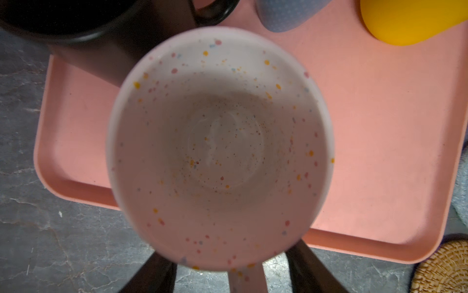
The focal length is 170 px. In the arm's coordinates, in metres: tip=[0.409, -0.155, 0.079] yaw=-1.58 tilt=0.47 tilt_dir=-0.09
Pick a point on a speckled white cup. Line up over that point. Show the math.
Speckled white cup: pixel (220, 141)
Spot straight below the gripper: (231, 241)
Gap right in the picture ≈ -0.007 m
Gap up in the picture ≈ 0.054 m
Picture right, in the arm's axes = (cos(yaw), sin(yaw)) = (cos(-1.58), sin(-1.58)) = (-0.009, -1.000)
Picture up, in the arm's axes = (-sin(yaw), cos(yaw)) = (1.000, -0.009)
Move = gap right × picture right + gap up × picture up = -0.007 × (-0.009, -1.000) + 0.054 × (1.000, -0.009) = (0.054, 0.007) m
Target = tip + move = (0.409, -0.155) + (0.054, 0.007) = (0.463, -0.148) m
Length of the move = √(0.054² + 0.007²) = 0.054 m
Already lined up (within 0.02 m)? 0.054 ≥ 0.02, so no
